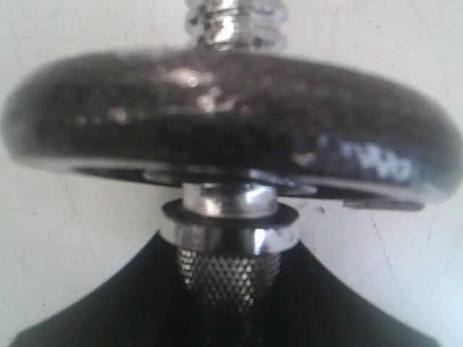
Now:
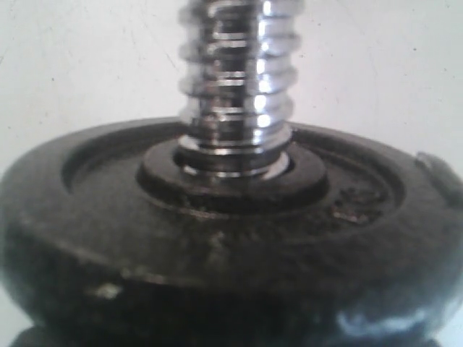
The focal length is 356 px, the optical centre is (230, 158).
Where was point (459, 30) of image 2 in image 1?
out of view
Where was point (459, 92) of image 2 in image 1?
out of view
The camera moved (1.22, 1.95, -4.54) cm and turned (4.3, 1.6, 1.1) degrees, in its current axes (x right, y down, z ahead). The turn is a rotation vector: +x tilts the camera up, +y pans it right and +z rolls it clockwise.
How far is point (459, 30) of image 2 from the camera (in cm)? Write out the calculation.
Match in image 1: out of view, so can't triangulate
Depth by eye ≈ 19.4 cm
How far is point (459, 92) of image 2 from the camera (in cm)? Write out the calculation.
Match in image 1: out of view, so can't triangulate
Depth by eye ≈ 19.3 cm
